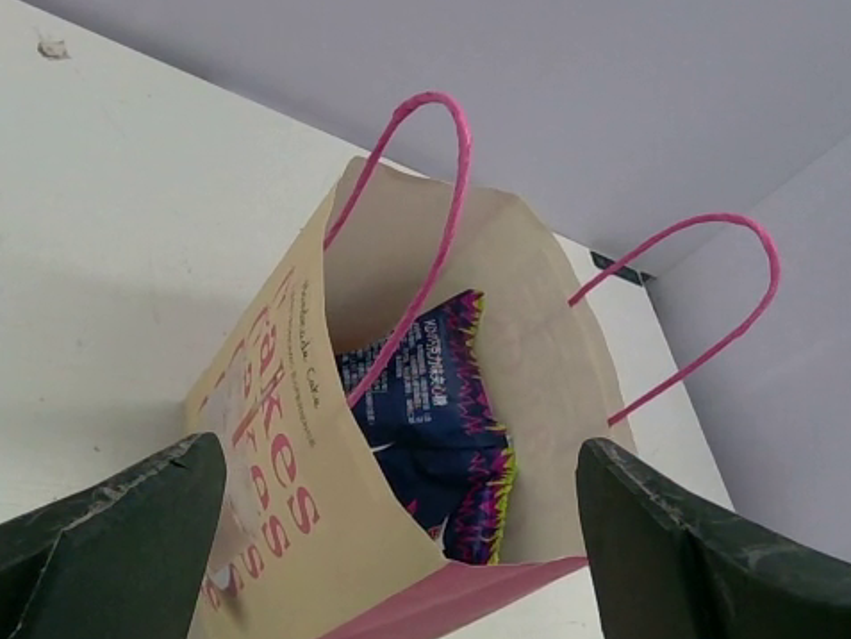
1. Would the bag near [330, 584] remain out ahead of the end effector after it moves 5cm forward?
[a] No [b] Yes
[a]
2. lateral offset of the bag from the gripper fingers?
[a] 3.3cm left [b] 3.3cm right
[a]
